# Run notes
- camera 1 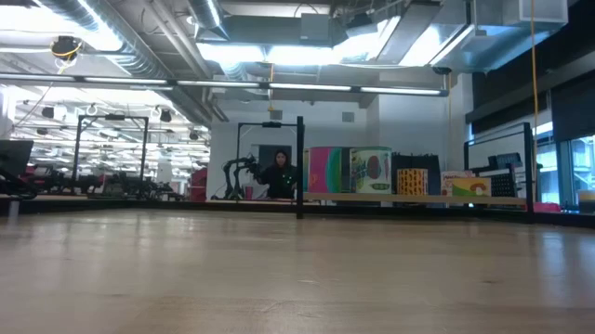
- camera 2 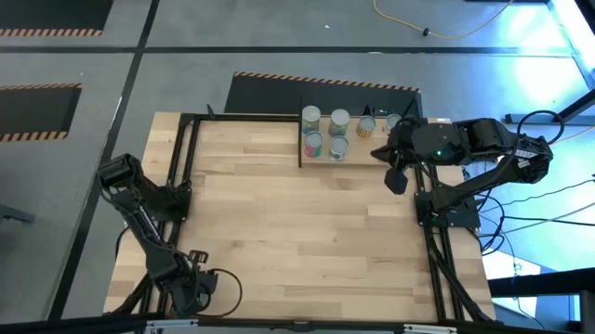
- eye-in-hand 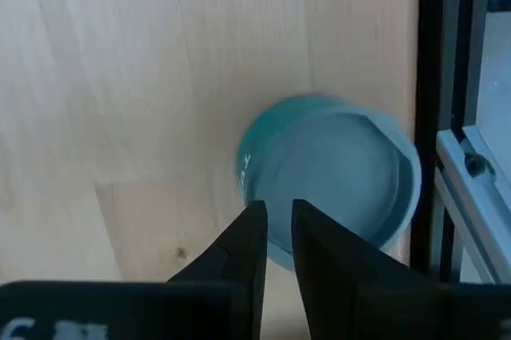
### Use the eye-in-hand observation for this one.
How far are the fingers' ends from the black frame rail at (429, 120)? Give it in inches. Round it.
Approximately 4 inches.

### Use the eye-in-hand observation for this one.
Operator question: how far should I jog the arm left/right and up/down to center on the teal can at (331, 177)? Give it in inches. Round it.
Right by 1 inch / up by 0 inches.

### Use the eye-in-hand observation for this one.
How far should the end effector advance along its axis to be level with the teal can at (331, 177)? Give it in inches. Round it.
Approximately 1 inch.

